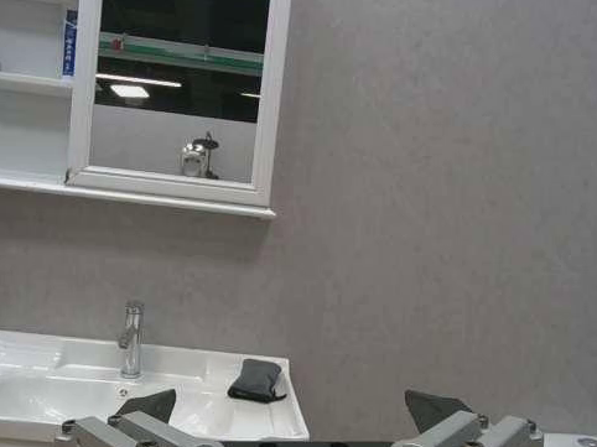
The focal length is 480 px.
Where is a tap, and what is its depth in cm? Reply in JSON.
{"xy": [129, 341], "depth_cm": 116.7}
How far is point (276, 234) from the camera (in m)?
1.251
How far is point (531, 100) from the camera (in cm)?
124.5
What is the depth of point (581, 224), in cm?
129.2
